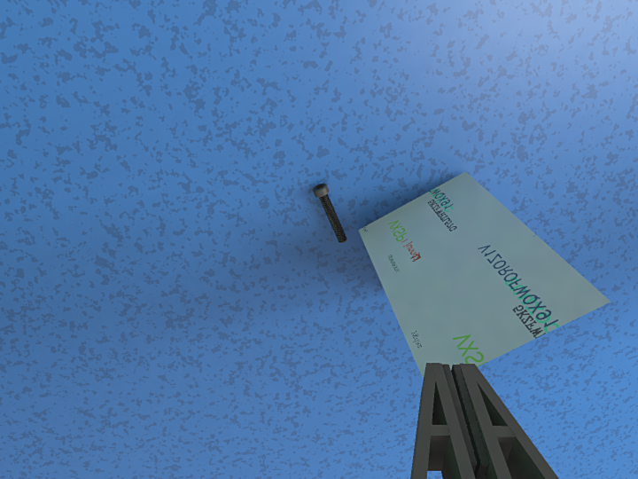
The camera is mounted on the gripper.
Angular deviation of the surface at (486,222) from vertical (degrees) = 0
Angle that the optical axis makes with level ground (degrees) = 61
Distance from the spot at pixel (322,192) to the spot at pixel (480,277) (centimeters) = 8.9
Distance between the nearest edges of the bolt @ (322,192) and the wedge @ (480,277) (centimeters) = 0.7
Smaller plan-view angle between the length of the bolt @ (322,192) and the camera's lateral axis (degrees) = 68
